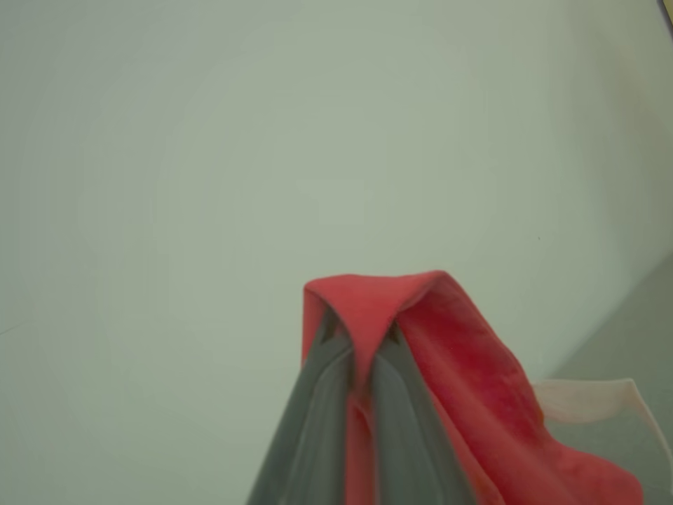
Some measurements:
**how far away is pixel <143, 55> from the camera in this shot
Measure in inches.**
18.8 in or so.

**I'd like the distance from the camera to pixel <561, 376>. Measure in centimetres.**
Around 68.5 cm.

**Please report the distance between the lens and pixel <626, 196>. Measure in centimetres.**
It's 85.6 cm away.

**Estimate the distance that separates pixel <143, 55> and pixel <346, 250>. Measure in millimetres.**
405 mm

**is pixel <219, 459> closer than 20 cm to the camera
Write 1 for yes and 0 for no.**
0

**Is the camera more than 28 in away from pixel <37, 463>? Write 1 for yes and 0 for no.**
0

